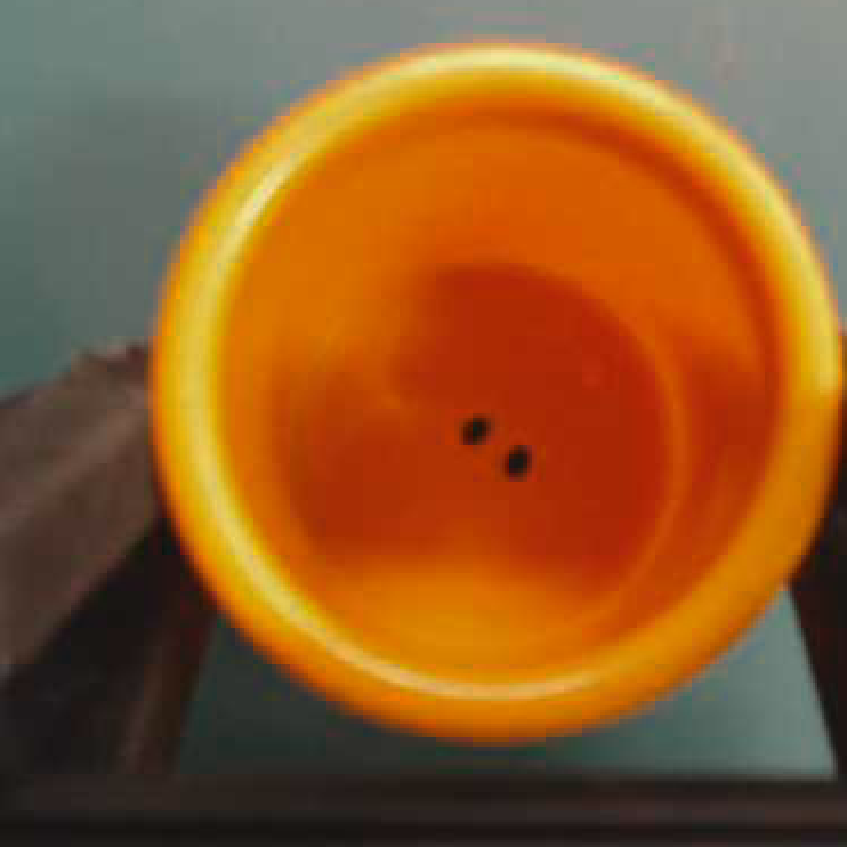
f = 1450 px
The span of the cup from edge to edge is 0.06 m.
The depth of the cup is 0.16 m.
